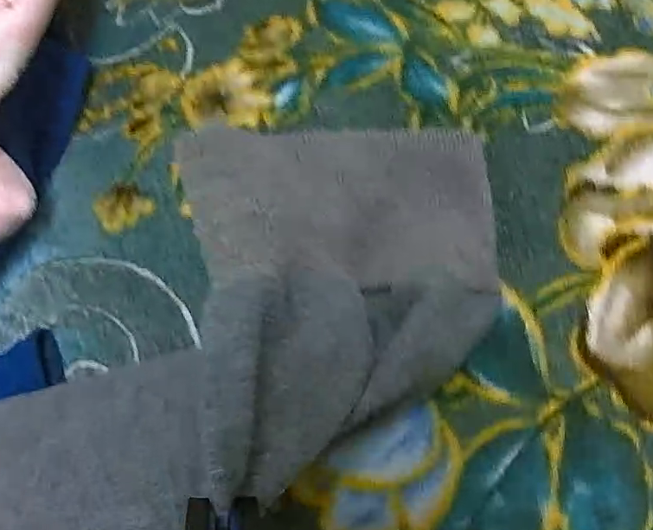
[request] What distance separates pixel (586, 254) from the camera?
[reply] The depth at pixel (586, 254) is 18.6 cm.
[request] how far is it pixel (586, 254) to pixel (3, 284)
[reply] distance from pixel (586, 254) to pixel (3, 284) is roughly 28.5 cm
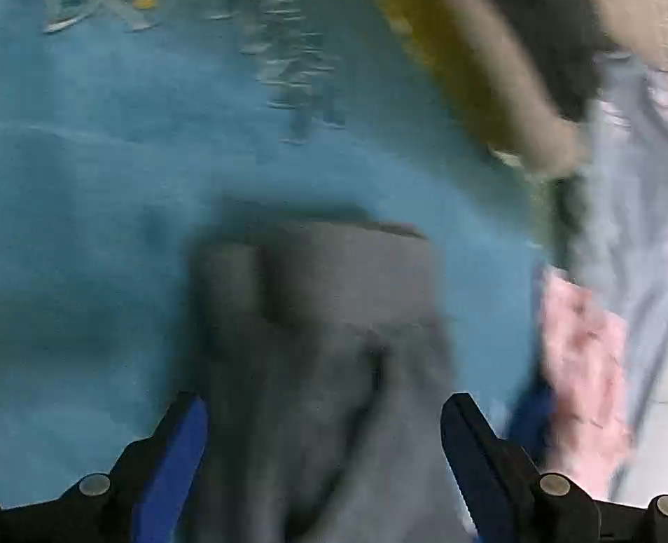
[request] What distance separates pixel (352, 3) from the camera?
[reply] The depth at pixel (352, 3) is 27.0 cm.
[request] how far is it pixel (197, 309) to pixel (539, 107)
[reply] distance from pixel (197, 309) to pixel (539, 107) is roughly 34.7 cm
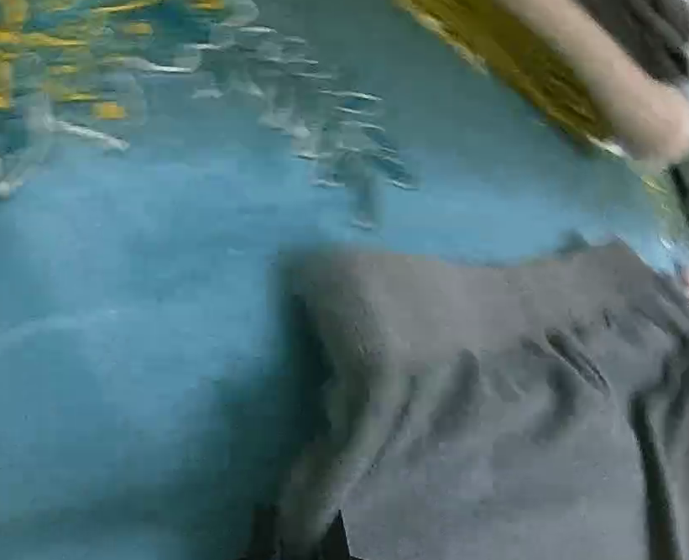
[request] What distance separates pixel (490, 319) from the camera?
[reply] The depth at pixel (490, 319) is 20.8 cm.
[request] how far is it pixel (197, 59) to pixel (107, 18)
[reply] distance from pixel (197, 59) to pixel (107, 18) is roughly 3.8 cm
